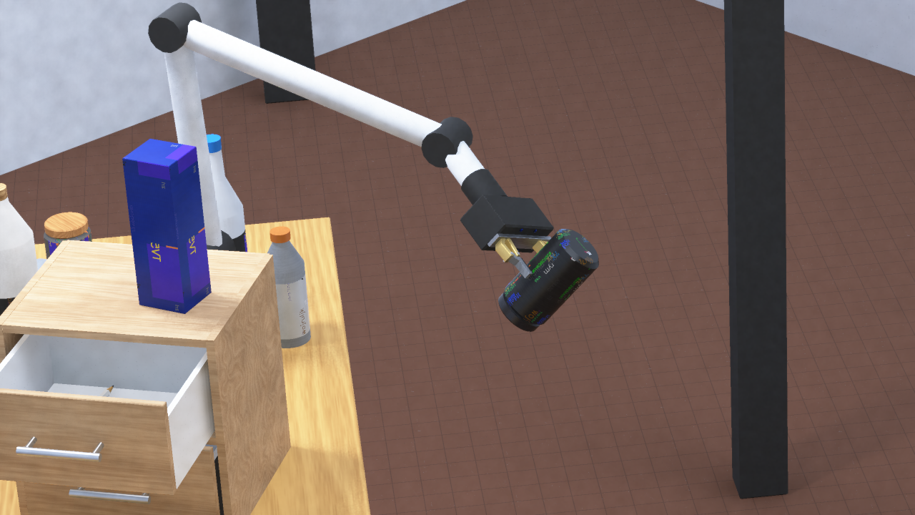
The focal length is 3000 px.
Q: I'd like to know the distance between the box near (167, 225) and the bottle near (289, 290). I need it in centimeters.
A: 57 centimeters
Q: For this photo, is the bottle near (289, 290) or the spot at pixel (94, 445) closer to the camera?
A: the spot at pixel (94, 445)
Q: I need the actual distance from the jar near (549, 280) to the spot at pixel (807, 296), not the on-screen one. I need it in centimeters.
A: 242 centimeters
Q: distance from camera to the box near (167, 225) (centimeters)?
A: 386 centimeters
